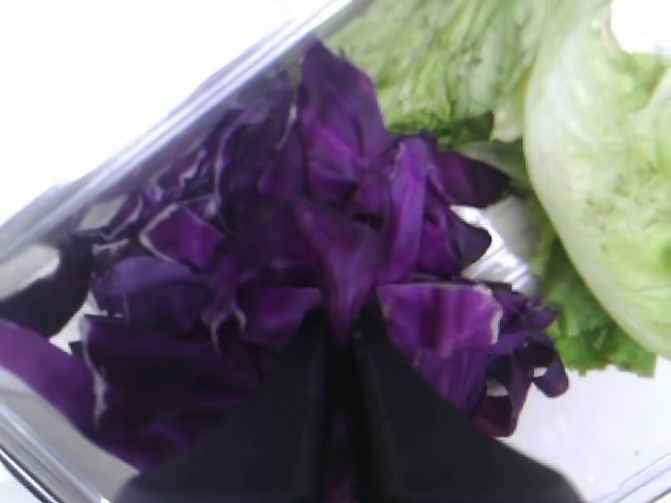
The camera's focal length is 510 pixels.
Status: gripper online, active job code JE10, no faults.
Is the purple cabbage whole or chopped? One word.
Chopped
Camera distance of the spot at (387, 144)?
Around 4.9 inches.
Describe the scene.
A clear container holds a pile of chopped purple cabbage, with pale green leafy vegetables beside it. Dark gripper fingers reach in from the bottom of the view. The surroundings are bright white.
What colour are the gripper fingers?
The gripper fingers are black.
Which of these two is further from the camera: the spot at (552, 363), the spot at (73, 391)?
The spot at (552, 363).
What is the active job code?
The active job code is JE10.
Is the spot at (317, 438) or the dark purple crinkled cabbage at (315, 262) the nearer one?
The spot at (317, 438).
